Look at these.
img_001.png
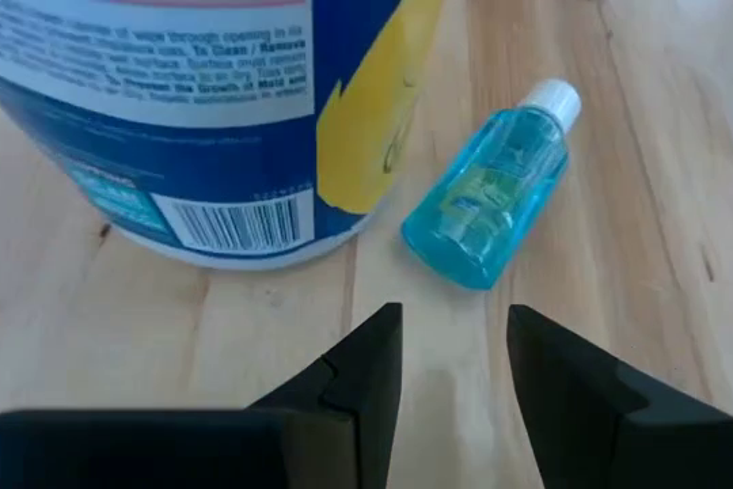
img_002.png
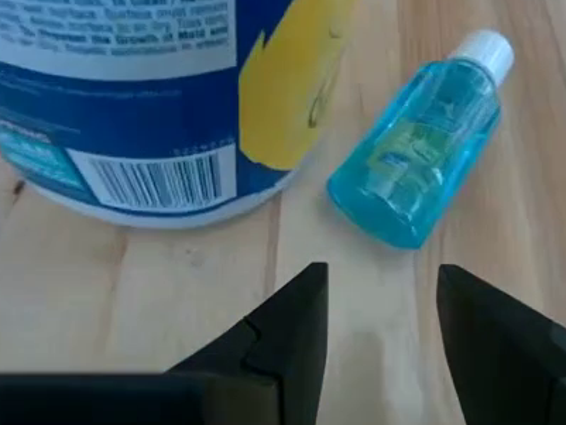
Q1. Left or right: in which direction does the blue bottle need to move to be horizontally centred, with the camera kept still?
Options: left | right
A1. left

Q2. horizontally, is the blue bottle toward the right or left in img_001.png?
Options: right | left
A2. right

